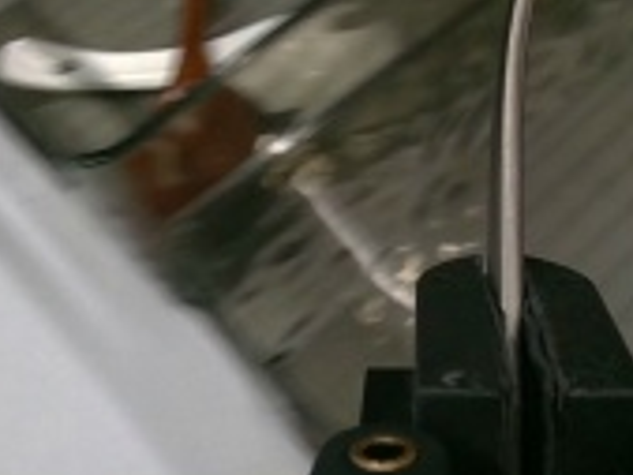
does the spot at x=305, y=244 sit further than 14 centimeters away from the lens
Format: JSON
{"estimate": true}
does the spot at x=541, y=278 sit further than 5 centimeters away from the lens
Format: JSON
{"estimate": true}
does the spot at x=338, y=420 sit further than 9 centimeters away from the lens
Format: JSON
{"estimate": true}
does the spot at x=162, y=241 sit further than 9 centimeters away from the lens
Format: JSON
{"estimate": true}
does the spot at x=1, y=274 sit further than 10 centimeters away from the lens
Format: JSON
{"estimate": true}
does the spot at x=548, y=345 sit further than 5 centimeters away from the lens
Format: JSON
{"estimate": true}
